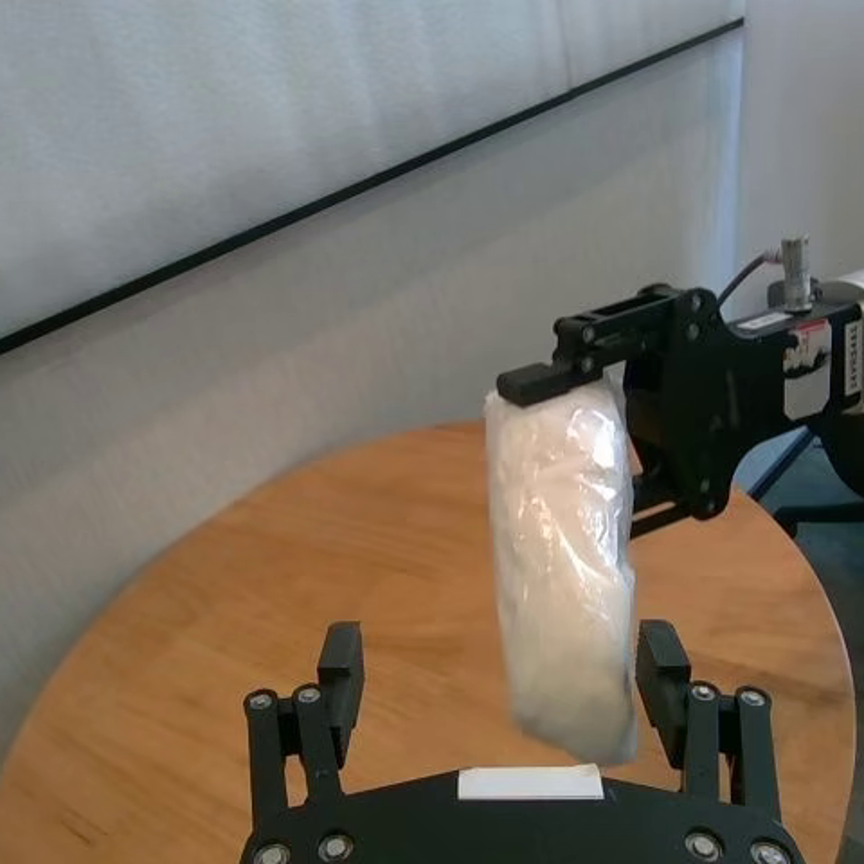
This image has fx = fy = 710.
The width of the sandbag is 39 mm.
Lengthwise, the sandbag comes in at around 104 mm.
